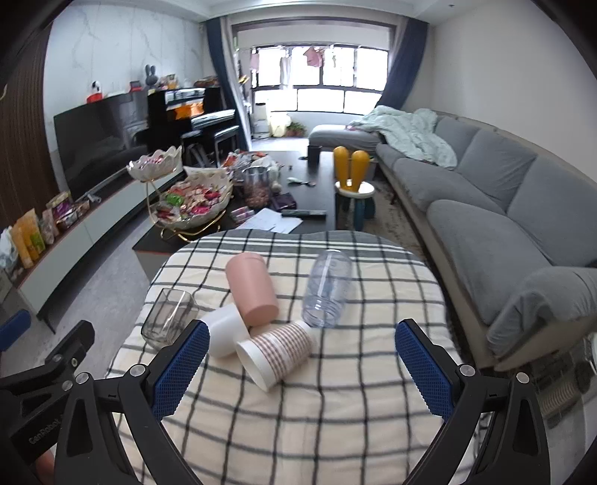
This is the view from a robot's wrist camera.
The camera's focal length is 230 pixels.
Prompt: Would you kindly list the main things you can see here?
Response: There are several cups on a checked tablecloth, a grey sofa, a television, a coffee table with a bowl of sweets, dark curtains and two black gripper arms.

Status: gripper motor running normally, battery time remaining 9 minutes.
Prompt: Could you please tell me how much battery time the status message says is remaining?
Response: 9 minutes.

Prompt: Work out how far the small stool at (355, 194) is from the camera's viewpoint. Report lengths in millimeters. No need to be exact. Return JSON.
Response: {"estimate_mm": 1311}

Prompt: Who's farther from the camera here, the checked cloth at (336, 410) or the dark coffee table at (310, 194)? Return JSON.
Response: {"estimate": "dark coffee table"}

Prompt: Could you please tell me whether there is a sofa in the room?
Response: Yes, there is.

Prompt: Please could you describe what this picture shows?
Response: A pair of black grippers with blue pads reaches over a checked tablecloth with cups lying on it, in a living room with a grey sofa and a bright window.

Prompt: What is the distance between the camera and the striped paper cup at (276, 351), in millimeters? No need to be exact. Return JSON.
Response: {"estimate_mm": 254}

